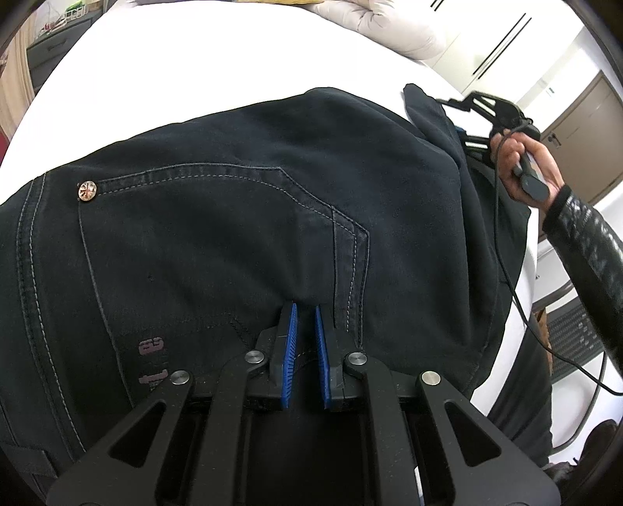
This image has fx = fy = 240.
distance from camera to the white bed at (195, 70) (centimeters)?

19.5cm.

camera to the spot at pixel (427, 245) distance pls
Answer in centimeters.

16.1cm.

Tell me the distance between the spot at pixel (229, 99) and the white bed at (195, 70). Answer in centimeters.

8.3cm.

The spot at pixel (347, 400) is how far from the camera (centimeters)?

6.5cm.

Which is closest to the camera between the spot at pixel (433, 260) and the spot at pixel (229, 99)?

The spot at pixel (433, 260).

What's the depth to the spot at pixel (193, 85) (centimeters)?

18.2cm.

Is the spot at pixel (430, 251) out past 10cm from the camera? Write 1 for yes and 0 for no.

1

